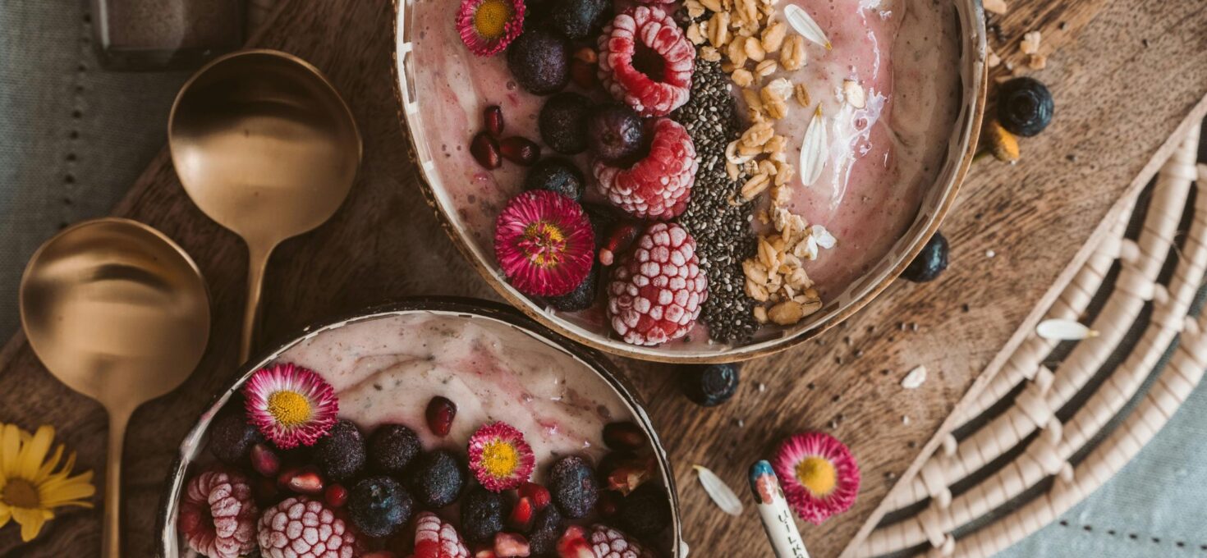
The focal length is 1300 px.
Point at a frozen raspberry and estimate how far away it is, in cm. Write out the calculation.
Pixel: (657, 287)
Opposite edges: (637, 344), (678, 226)
Span in pixels = √((678 − 637)² + (344 − 226)²) = 125 px
Physical span ≈ 2.6 cm
Distance from the camera = focal length × physical span / span in pixels = 1300 × 2.6 / 125 = 27.0 cm
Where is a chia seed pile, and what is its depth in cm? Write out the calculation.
Pixel: (717, 203)
Opposite edges: (703, 59), (732, 341)
Span in pixels = √((732 − 703)² + (341 − 59)²) = 283 px
Physical span ≈ 6.1 cm
Distance from the camera = focal length × physical span / span in pixels = 1300 × 6.1 / 283 = 28.0 cm
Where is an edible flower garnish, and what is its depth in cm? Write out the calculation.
Pixel: (290, 405)
Opposite edges: (246, 386), (333, 423)
Span in pixels = √((333 − 246)² + (423 − 386)²) = 95 px
Physical span ≈ 2.1 cm
Distance from the camera = focal length × physical span / span in pixels = 1300 × 2.1 / 95 = 28.7 cm
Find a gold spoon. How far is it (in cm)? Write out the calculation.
Pixel: (262, 152)
Opposite edges: (245, 359), (257, 51)
Span in pixels = √((257 − 245)² + (359 − 51)²) = 308 px
Physical span ≈ 7.4 cm
Distance from the camera = focal length × physical span / span in pixels = 1300 × 7.4 / 308 = 31.2 cm
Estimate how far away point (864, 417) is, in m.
0.33
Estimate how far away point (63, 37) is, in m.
0.35
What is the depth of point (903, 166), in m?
0.28
